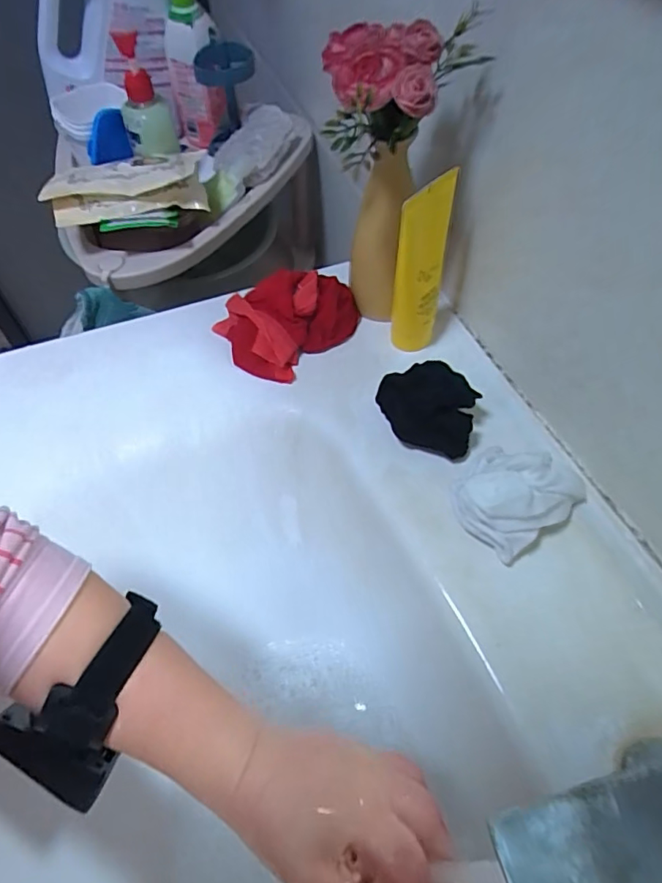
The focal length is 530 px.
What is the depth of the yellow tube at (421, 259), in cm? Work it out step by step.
Edges: (433, 180), (405, 352)
True span ≈ 14.4 cm
Span in pixels = √((433 − 405)² + (352 − 180)²) = 174 px
Depth = focal length × true span / span in pixels = 530 × 14.4 / 174 = 43.9 cm
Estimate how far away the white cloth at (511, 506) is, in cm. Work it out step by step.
Edges: (551, 454), (475, 538)
True span ≈ 7.9 cm
Span in pixels = √((551 − 475)² + (538 − 454)²) = 113 px
Depth = focal length × true span / span in pixels = 530 × 7.9 / 113 = 37.1 cm
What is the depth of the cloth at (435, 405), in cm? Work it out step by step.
Edges: (375, 396), (482, 396)
True span ≈ 8.6 cm
Span in pixels = 482 − 375 = 107 px
Depth = focal length × true span / span in pixels = 530 × 8.6 / 107 = 42.6 cm
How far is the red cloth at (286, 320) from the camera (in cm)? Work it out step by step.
Edges: (235, 366), (345, 284)
True span ≈ 12.9 cm
Span in pixels = √((345 − 235)² + (366 − 284)²) = 137 px
Depth = focal length × true span / span in pixels = 530 × 12.9 / 137 = 49.9 cm
